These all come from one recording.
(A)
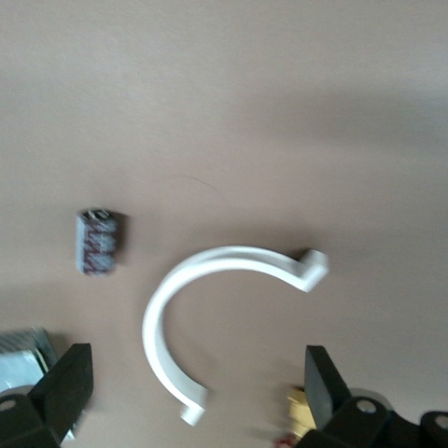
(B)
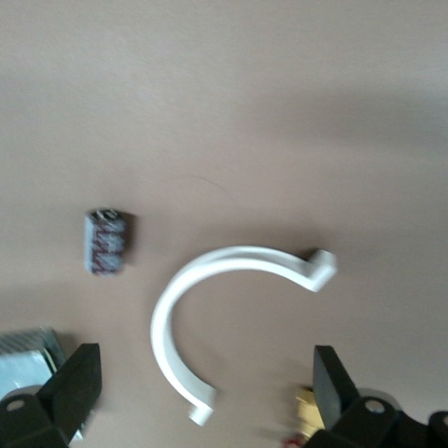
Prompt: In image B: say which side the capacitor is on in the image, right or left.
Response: left

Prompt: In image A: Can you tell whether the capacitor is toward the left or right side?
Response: left

